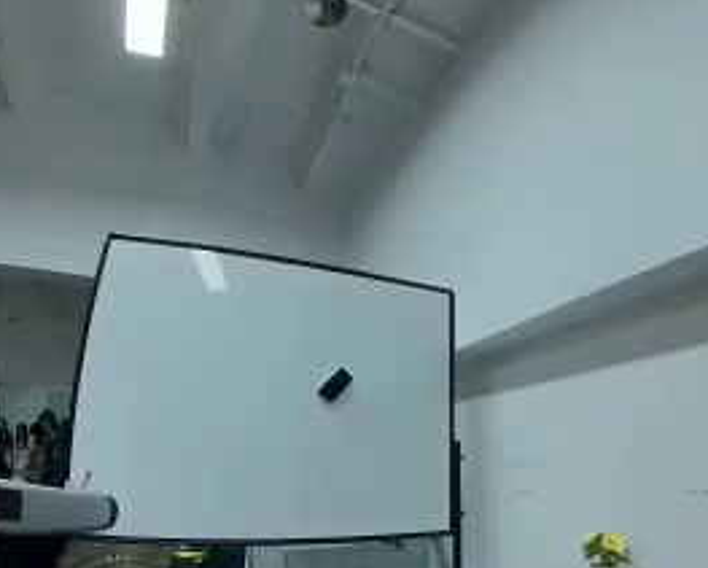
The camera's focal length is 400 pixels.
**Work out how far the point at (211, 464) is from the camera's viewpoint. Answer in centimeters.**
111.7 cm

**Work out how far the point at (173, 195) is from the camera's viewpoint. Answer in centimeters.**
314.3 cm

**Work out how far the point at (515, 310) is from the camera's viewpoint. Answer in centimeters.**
118.5 cm

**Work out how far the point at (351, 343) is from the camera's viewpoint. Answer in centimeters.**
136.8 cm

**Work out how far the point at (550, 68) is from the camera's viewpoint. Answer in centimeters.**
131.8 cm

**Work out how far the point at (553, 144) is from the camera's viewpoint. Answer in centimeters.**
120.5 cm

